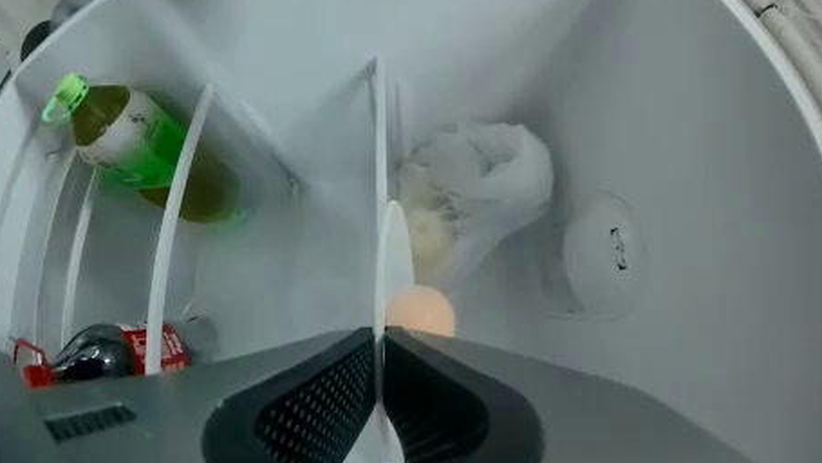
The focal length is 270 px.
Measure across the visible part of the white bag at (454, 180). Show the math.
Actual size ≈ 17.0 cm
Opposite edges: (424, 143), (503, 239)
Size in pixels = √((503 - 424)² + (239 - 143)²) = 124 px
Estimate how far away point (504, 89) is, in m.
0.30
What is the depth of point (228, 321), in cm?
45.0
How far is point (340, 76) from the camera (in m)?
0.28
